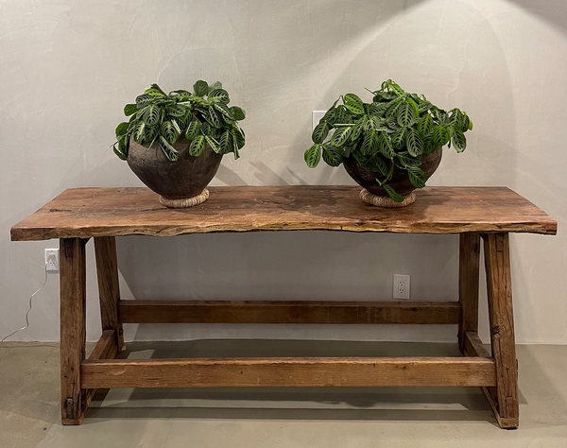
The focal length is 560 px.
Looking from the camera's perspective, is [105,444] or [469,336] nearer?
[105,444]

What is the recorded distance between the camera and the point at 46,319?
2434 mm

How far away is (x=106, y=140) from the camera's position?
2217mm

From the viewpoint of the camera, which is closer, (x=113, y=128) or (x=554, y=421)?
(x=554, y=421)

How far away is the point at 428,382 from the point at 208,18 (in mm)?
1503

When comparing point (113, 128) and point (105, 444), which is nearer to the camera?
point (105, 444)

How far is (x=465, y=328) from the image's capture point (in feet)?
7.30

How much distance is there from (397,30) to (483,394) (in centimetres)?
136

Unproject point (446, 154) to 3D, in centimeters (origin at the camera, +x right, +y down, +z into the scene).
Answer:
(63, -27, 218)

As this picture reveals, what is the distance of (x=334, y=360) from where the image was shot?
1.84m

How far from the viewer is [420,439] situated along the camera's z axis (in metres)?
1.79

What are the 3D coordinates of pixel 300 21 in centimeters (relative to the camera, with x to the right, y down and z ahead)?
(6, -75, 208)

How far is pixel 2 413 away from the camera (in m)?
1.95

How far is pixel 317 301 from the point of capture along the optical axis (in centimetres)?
234

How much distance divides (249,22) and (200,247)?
91 cm

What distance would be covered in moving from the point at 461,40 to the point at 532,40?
255 millimetres

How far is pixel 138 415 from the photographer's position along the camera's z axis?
1.94 metres

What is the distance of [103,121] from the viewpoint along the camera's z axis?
2197 millimetres

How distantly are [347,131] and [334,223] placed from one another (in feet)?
0.95

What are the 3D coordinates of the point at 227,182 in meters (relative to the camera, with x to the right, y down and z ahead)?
(-0.22, -0.16, 2.25)

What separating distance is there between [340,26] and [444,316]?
1.18 m
